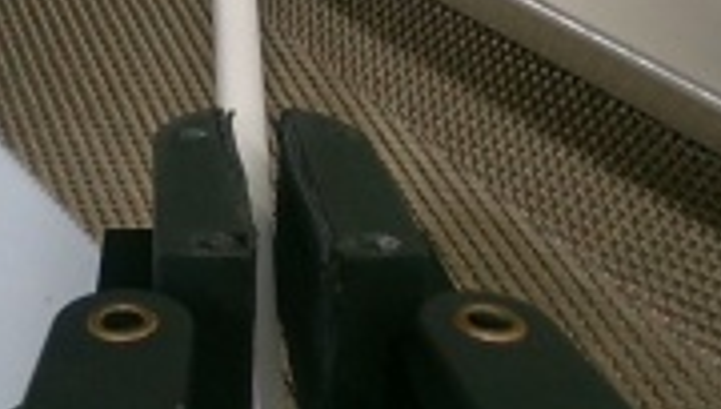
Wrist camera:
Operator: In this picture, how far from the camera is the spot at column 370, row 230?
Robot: 7.7 centimetres
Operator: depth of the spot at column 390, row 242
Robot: 7.6 centimetres
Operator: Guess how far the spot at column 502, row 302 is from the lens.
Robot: 7.5 centimetres
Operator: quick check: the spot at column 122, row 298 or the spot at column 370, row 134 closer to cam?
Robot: the spot at column 122, row 298
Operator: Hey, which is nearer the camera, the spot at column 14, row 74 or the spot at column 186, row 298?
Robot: the spot at column 186, row 298
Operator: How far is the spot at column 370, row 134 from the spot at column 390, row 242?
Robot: 7.0 centimetres
